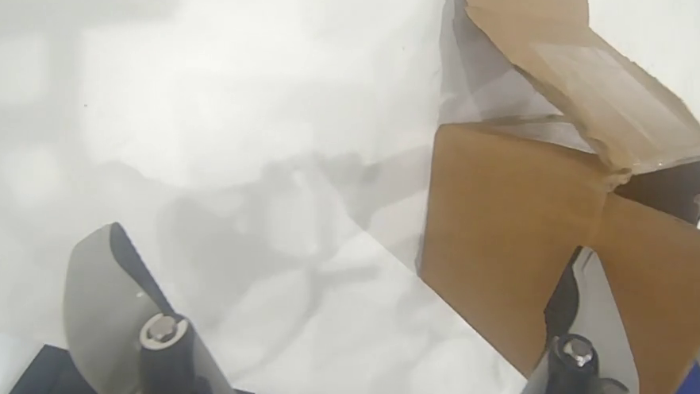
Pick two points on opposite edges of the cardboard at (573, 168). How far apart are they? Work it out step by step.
True size ≈ 12.9 cm
Endpoints: (478, 331), (635, 65)
Size in the image = √((635 − 478)² + (331 − 65)²) = 309 px
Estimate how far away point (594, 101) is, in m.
0.13
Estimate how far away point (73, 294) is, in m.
0.09
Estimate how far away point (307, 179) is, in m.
0.15
